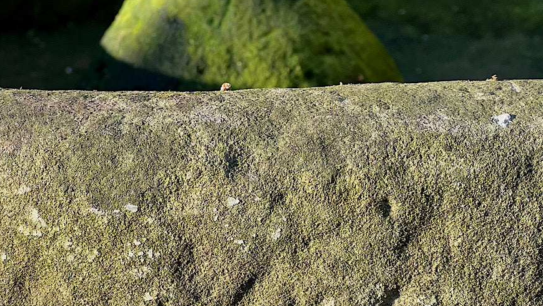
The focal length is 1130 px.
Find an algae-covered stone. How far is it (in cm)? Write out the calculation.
Pixel: (236, 19)
Endpoints: (116, 16), (381, 44)
Size in pixels = √((381 − 116)² + (44 − 16)²) = 266 px
Physical size ≈ 24.0 cm
Depth = focal length × physical size / size in pixels = 1130 × 24.0 / 266 = 102.0 cm
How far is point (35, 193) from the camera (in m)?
0.70
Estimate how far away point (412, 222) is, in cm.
70.4
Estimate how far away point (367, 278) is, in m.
0.70
